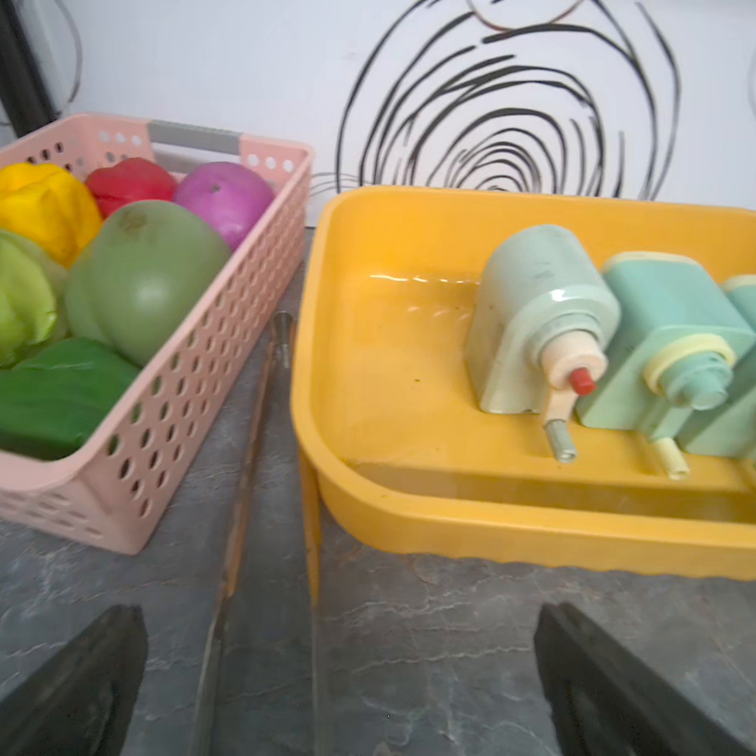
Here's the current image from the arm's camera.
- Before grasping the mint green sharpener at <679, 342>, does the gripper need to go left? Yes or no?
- No.
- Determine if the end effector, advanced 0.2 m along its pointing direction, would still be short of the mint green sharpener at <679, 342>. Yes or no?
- No.
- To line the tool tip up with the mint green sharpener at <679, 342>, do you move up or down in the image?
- Up.
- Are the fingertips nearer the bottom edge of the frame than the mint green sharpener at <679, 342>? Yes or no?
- Yes.
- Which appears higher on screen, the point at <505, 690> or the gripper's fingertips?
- The gripper's fingertips.
